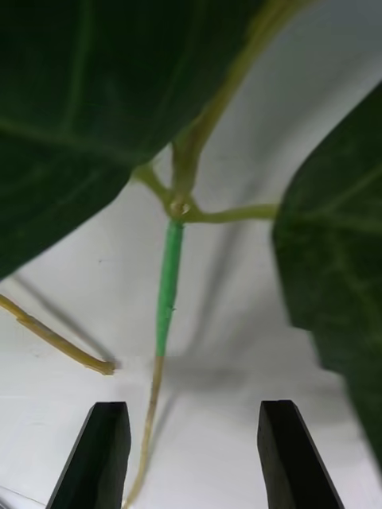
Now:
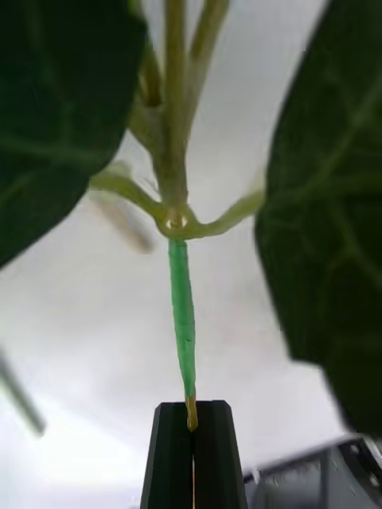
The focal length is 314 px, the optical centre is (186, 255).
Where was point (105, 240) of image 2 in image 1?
[55, 360]
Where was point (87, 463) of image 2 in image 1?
out of view
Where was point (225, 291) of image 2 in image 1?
[224, 409]
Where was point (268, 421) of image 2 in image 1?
out of view
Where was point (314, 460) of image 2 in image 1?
out of view
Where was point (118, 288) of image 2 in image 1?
[85, 408]
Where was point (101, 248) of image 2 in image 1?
[52, 368]
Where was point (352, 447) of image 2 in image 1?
out of view
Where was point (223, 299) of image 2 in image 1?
[223, 417]
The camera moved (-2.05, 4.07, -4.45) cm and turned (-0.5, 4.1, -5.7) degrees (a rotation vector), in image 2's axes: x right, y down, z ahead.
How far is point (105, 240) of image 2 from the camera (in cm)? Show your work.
In image 1: (55, 360)
Lens distortion: small
With the camera's turn undone = (55, 360) rotated by (0.5, -4.1, 5.7) degrees = (18, 345)
Shift in y = 345 − 240 = 105 px
Pixels from centre = 345 − 255 = 90 px
Depth = (focal length × move down − pixels from centre × move ahead) / shift = (314 × 4.07 − 90 × (-4.45)) / 105 = (1277.98 − (-400.5)) / 105 = 1678.48 / 105 = 16.0 cm
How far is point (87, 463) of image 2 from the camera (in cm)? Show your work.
In image 1: out of view, so can't triangulate
Estimated depth ≈ 28.4 cm
